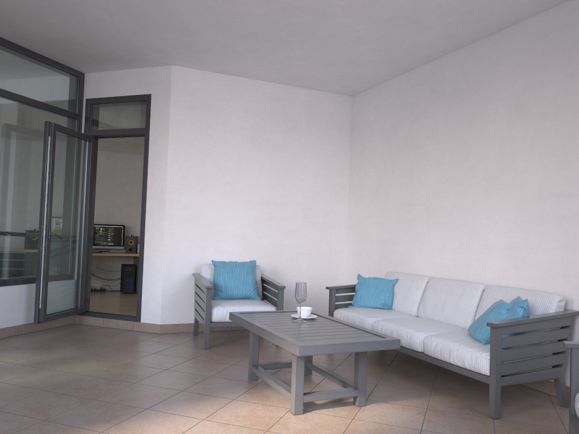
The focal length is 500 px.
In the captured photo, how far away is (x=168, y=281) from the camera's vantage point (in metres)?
5.39

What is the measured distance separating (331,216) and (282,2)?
9.64 feet

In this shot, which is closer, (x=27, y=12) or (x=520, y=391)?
(x=520, y=391)

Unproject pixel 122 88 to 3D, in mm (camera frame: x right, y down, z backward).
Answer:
(-1878, -1451, -5655)

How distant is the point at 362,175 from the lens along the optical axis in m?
6.10

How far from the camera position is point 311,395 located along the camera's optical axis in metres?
3.11

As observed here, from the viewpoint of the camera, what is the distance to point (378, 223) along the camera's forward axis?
5746mm

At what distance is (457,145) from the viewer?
466 cm

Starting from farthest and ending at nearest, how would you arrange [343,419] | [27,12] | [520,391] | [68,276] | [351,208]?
[351,208] → [68,276] → [27,12] → [520,391] → [343,419]

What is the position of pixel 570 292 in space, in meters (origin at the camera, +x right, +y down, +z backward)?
(2.00, 0.54, -3.57)

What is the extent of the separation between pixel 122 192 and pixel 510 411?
8.26 metres

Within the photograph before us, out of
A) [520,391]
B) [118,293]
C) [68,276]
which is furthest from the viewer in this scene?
[118,293]

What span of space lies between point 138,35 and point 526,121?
3.48 meters

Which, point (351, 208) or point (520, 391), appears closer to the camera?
point (520, 391)

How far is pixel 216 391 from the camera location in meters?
3.46

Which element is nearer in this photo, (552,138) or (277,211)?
(552,138)

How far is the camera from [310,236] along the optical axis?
6.11 metres

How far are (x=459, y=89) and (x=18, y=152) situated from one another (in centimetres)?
437

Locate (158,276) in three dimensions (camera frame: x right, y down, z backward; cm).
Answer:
(-141, 64, -538)

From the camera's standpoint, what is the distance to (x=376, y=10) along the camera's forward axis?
396cm

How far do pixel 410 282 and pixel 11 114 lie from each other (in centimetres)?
426

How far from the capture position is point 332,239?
624cm

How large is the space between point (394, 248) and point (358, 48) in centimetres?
212
